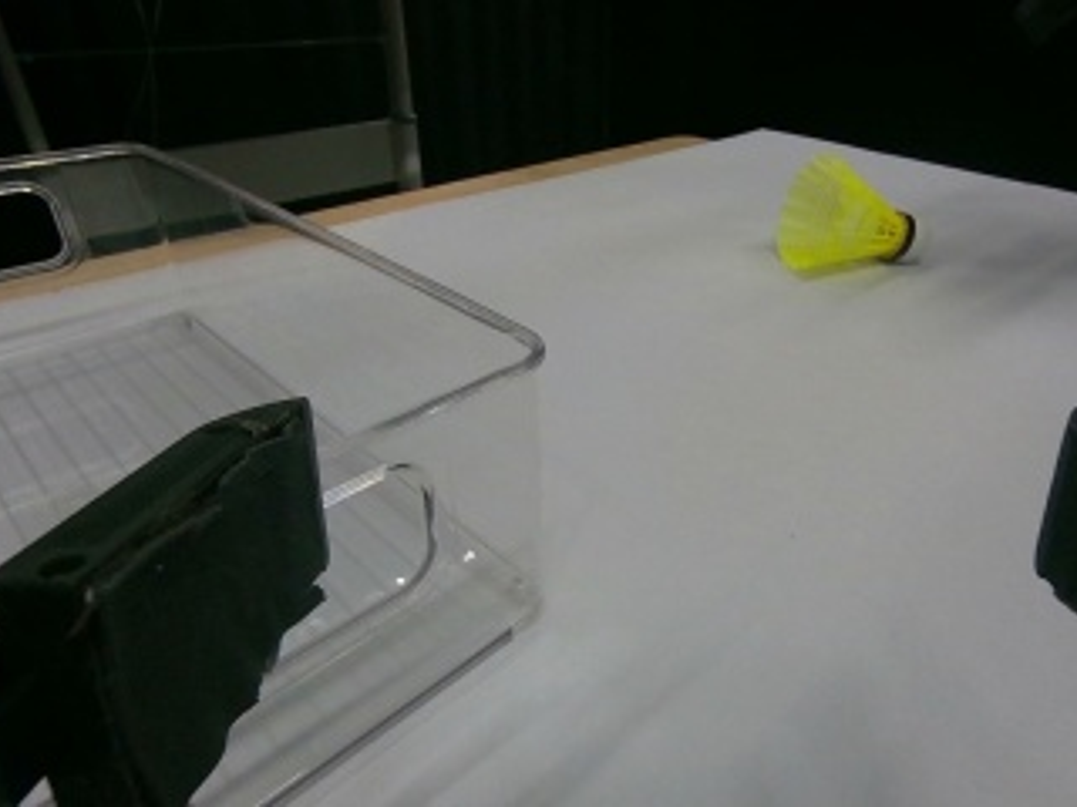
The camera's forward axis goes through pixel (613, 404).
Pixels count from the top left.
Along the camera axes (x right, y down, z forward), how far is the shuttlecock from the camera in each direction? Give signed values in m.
(0.122, -0.101, 0.391)
